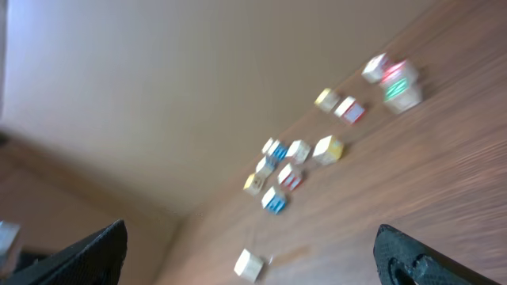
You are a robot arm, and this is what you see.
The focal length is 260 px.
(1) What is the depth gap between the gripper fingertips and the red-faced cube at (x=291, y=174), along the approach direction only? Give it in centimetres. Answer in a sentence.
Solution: Along the tool axis, the red-faced cube at (x=291, y=174) sits beyond the tool tip by 32.8cm.
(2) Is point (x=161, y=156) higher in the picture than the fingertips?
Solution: Yes.
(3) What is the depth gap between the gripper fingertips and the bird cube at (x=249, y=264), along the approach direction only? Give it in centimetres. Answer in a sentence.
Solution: Along the tool axis, the bird cube at (x=249, y=264) sits beyond the tool tip by 21.6cm.
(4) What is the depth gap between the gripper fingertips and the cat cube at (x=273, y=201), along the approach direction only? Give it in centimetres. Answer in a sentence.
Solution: Along the tool axis, the cat cube at (x=273, y=201) sits beyond the tool tip by 30.8cm.
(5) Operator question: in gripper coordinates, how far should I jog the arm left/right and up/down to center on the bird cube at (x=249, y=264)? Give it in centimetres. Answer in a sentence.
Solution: Aligning the claw with the bird cube at (x=249, y=264) in the gripper's frame takes 0.5cm left and 27.2cm down.
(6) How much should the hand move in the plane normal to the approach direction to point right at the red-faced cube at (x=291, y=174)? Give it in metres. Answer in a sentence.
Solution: The alignment correction needed for the red-faced cube at (x=291, y=174) in the gripper's frame is 0.070m right and 0.176m down.
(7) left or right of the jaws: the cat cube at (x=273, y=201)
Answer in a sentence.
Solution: Relative to the end effector, the cat cube at (x=273, y=201) falls on the right.
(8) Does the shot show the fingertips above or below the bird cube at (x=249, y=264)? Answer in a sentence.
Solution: The fingertips appear above the bird cube at (x=249, y=264) in the shot.
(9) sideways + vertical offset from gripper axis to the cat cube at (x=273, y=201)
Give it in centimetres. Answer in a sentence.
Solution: The in-plane displacement from the gripper axis to the cat cube at (x=273, y=201) amounts to 3.9cm right and 22.0cm down.
